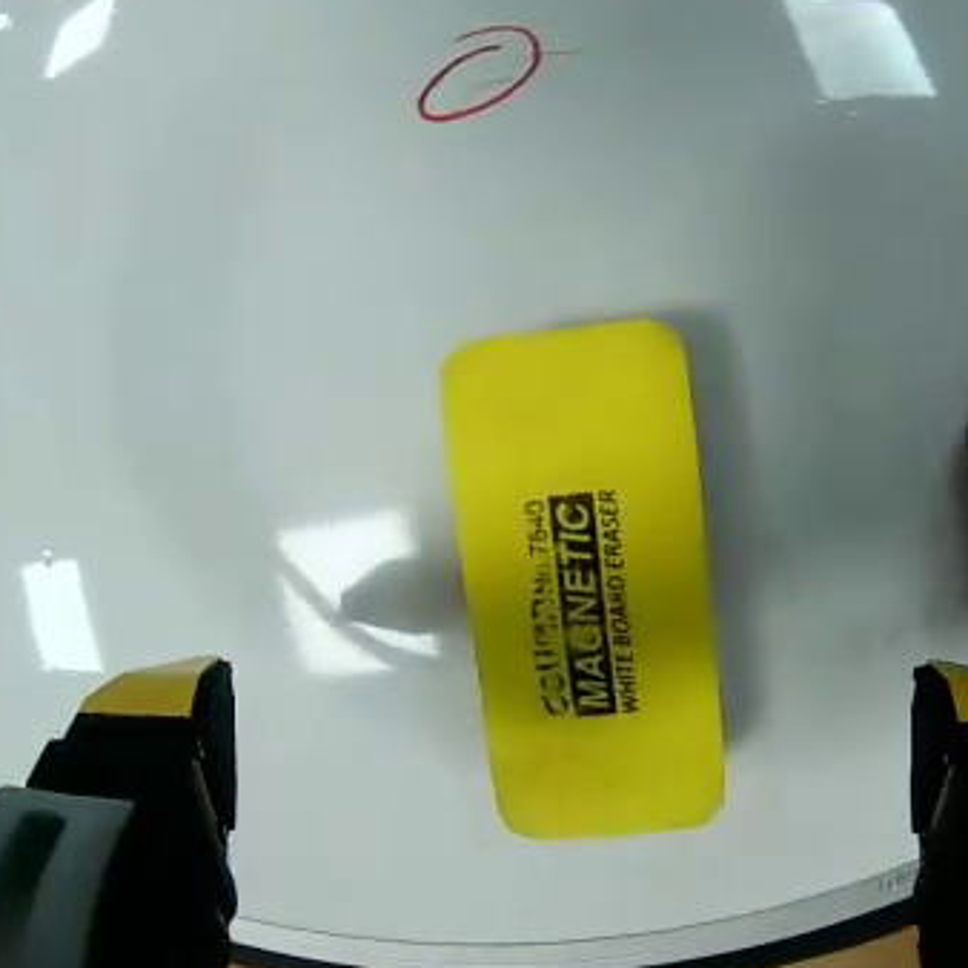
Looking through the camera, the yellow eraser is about 4.6 inches away.
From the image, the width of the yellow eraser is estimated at 1.9 inches.
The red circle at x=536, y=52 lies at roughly 6.0 inches from the camera.
